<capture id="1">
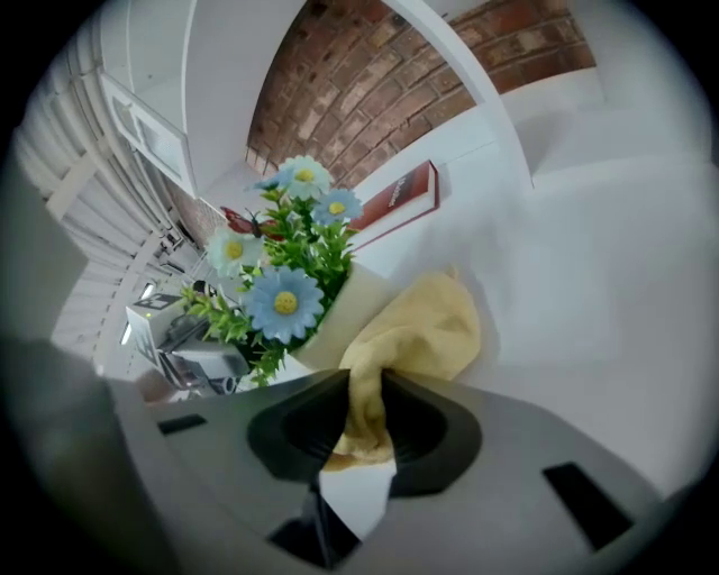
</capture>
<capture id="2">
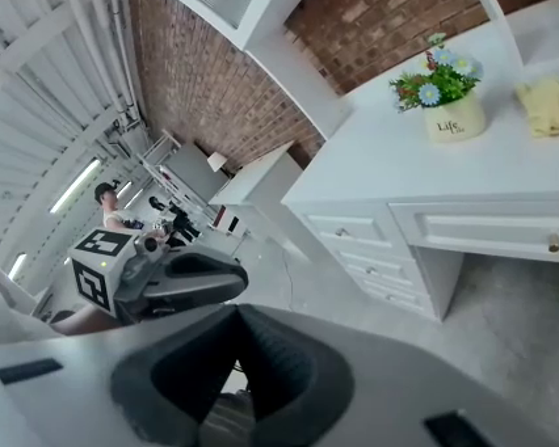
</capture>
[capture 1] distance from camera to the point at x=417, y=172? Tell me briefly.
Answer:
309mm.
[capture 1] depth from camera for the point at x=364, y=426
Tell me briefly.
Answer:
That's 94mm.
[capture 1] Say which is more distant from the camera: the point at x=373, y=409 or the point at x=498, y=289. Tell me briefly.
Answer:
The point at x=498, y=289 lies farther out.
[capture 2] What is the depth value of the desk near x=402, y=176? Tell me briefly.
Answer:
I'd say 395mm.
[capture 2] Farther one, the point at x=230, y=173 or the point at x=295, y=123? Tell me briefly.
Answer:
The point at x=230, y=173 is the more distant one.
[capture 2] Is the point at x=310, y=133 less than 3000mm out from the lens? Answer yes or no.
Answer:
Yes
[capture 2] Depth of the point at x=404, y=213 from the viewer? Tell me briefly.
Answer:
About 392mm from the camera.
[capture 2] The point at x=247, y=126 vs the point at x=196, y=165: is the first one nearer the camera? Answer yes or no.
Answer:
Yes
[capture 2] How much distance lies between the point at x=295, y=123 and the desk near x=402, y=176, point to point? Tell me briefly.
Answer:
I get 1048mm.
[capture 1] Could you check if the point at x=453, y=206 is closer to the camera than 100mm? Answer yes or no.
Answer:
No
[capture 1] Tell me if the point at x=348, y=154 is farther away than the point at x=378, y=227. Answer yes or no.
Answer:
Yes
